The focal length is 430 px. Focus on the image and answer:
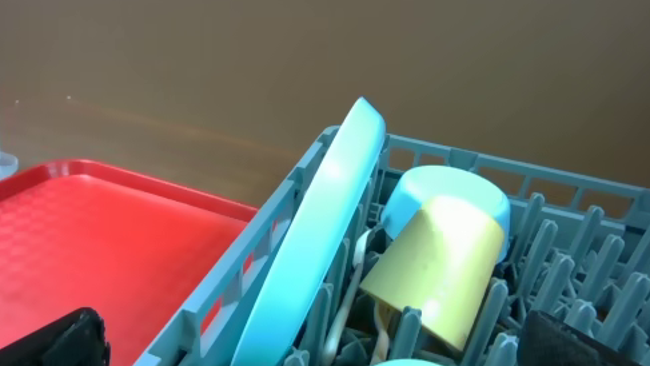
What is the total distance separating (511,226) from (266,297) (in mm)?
306

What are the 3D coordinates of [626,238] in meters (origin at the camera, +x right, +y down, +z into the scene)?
(0.309, 0.057, 0.452)

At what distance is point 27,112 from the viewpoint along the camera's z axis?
65.2cm

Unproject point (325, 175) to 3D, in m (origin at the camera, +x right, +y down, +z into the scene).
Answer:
(0.000, -0.004, 0.204)

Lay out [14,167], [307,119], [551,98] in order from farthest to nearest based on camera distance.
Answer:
[307,119] → [551,98] → [14,167]

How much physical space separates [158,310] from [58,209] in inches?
7.51

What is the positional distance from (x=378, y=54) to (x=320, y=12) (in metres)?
0.094

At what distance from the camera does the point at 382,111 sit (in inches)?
23.77

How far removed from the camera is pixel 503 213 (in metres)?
0.373

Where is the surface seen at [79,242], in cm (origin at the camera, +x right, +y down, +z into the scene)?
(-22.8, 5.5, 39.4)

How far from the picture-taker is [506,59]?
0.538 metres

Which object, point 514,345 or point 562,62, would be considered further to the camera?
point 562,62

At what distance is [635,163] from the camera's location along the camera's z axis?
21.68 inches

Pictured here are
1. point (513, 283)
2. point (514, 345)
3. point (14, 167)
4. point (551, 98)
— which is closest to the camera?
point (514, 345)

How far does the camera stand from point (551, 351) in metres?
0.085

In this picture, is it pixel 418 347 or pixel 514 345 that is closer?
pixel 514 345

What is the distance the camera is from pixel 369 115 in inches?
9.30

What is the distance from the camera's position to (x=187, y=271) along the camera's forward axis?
1.250 ft

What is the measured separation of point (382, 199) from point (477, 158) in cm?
11.0

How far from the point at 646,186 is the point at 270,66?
20.48 inches

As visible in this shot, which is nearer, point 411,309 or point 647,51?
point 411,309

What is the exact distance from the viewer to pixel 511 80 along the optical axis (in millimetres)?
547

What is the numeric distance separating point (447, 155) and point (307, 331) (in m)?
0.279
